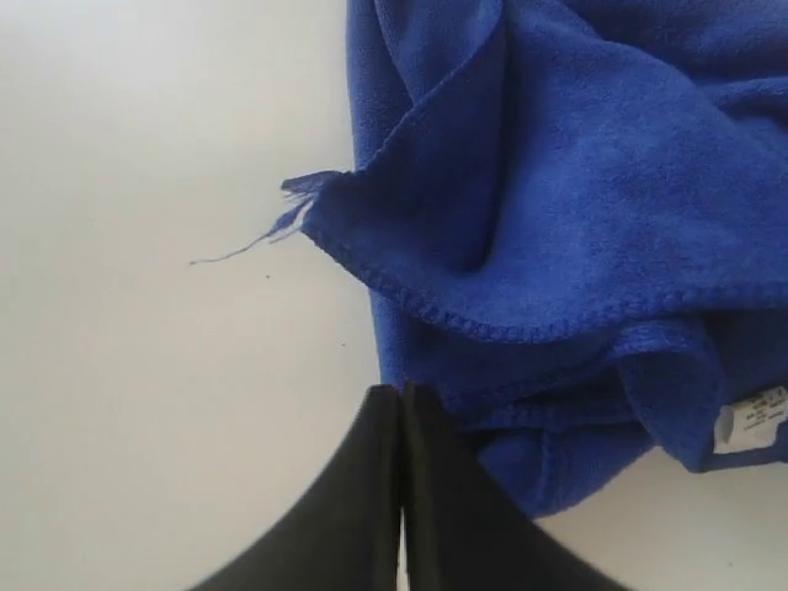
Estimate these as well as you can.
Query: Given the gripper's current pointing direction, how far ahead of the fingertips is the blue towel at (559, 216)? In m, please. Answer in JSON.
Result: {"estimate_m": 0.088}
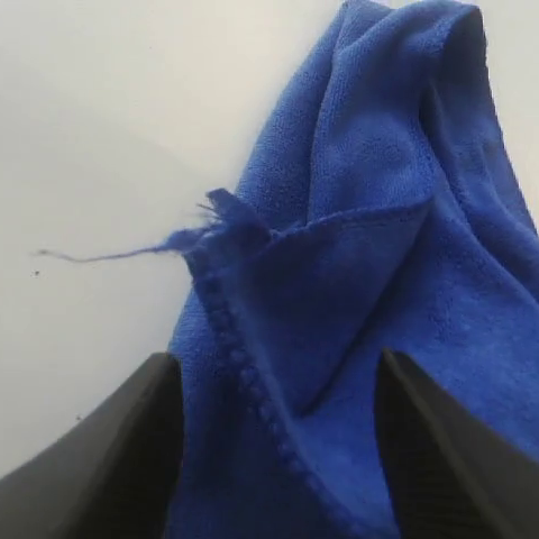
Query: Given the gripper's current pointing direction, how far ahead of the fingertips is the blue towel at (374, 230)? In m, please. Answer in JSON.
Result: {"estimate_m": 0.064}
